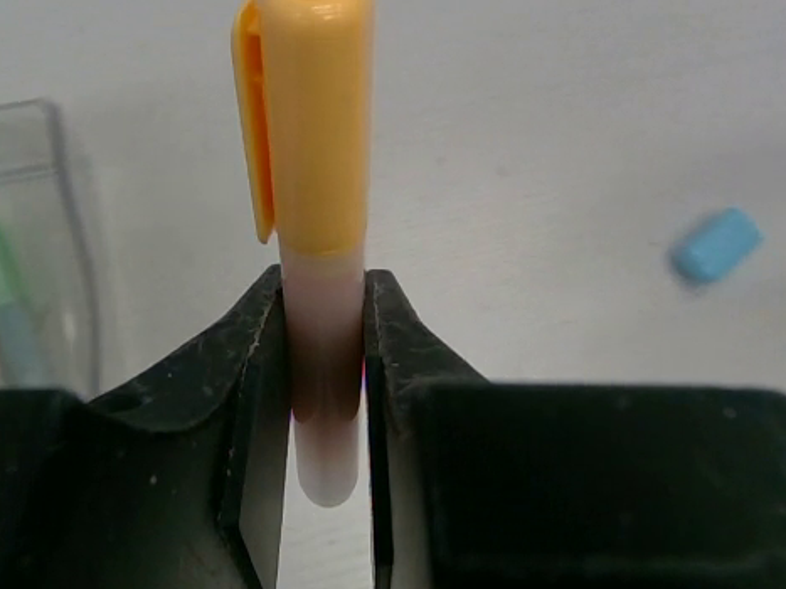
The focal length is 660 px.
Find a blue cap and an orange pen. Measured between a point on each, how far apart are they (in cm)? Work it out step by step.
Blue cap: pixel (714, 244), depth ≈ 33.2 cm
Orange pen: pixel (315, 137), depth ≈ 9.1 cm
Difference across the image ≈ 18.9 cm
Depth difference = 33.2 - 9.1 = 24.1 cm
Total distance = √(difference across the image² + depth difference²) = √(18.9² + 24.1²) = 30.6 cm
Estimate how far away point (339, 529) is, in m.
0.301
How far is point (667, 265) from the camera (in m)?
0.341
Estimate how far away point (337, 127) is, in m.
0.090
